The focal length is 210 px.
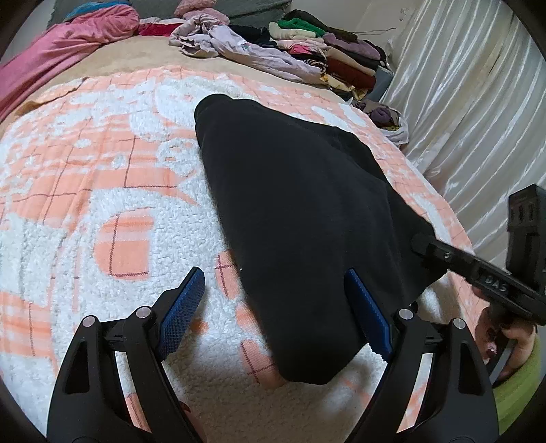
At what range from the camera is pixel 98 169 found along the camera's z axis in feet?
0.46

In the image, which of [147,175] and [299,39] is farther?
[299,39]

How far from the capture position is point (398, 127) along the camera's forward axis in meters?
1.25

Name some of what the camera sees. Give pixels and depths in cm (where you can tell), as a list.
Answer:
- crumpled lilac garment (246, 51): 60.0 cm
- pink bedcover (61, 51)
- orange-and-white fleece blanket (102, 190): 13.1 cm

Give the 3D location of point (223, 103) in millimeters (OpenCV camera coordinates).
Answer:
(-49, -114, 185)

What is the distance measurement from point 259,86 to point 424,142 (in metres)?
1.34

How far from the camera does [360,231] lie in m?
0.13

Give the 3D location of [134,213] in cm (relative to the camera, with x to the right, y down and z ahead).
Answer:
(-10.5, -0.2, 13.4)

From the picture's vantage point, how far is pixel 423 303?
0.18 metres

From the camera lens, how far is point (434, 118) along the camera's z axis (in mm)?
1056

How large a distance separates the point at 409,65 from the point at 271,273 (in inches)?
80.56

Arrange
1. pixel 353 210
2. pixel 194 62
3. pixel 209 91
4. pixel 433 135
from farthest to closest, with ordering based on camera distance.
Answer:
pixel 433 135, pixel 194 62, pixel 209 91, pixel 353 210

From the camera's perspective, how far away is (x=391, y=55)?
128.6 cm

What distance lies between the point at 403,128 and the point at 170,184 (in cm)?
164.4

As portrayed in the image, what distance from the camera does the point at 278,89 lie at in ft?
1.54

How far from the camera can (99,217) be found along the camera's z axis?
0.389ft

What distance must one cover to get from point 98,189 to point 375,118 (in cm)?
159.3

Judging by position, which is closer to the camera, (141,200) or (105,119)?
(141,200)
